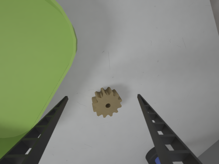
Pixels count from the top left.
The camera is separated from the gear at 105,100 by 17.3 cm.
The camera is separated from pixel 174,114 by 29.2 cm.
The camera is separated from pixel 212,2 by 32.9 cm.
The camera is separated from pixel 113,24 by 14.8 cm.
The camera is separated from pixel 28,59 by 13.4 cm.
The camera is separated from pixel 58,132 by 20.0 cm.
